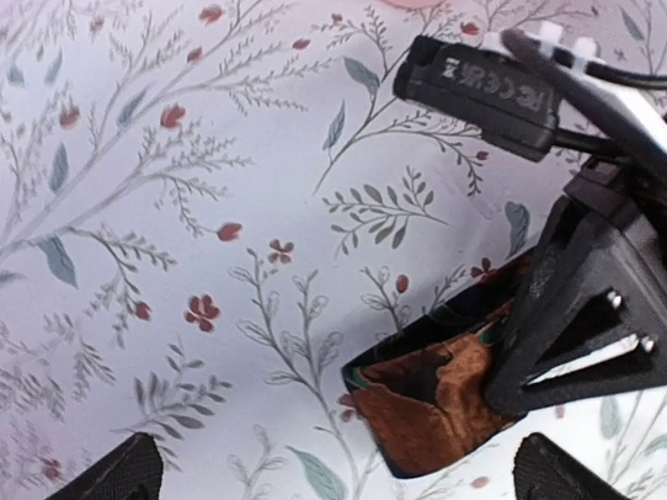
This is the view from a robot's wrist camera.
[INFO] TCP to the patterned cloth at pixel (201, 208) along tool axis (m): 0.121
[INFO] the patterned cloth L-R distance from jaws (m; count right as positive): -0.066
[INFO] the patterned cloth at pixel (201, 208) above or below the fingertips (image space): above
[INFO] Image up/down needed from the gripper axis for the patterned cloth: up
